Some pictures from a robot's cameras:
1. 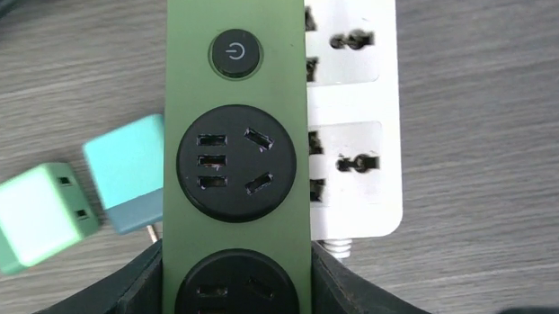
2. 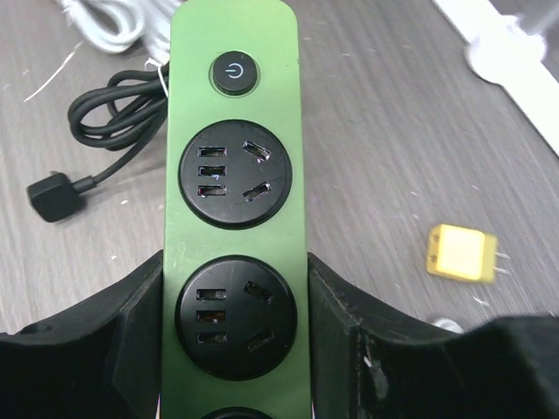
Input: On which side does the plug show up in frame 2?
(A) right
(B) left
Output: B
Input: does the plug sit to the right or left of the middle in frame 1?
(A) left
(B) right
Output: A
